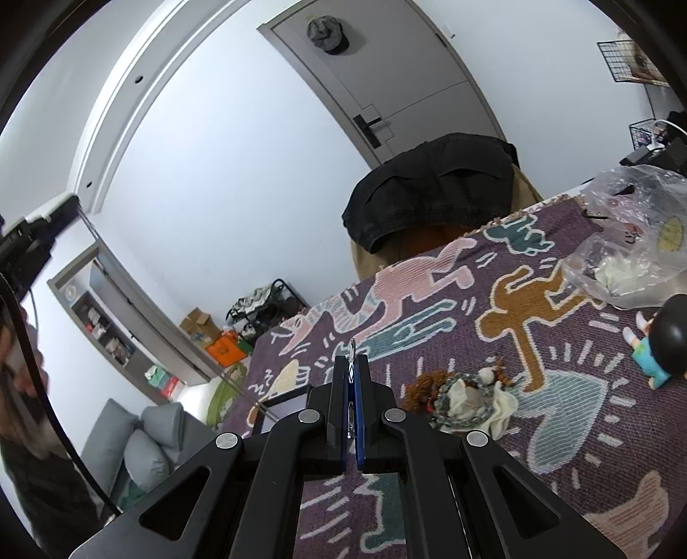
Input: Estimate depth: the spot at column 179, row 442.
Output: 45.5 inches
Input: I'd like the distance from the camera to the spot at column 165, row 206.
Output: 67.8 inches
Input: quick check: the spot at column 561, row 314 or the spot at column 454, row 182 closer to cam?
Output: the spot at column 561, row 314
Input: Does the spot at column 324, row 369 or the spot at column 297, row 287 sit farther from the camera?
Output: the spot at column 297, row 287
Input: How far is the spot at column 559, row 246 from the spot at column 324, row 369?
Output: 16.9 inches
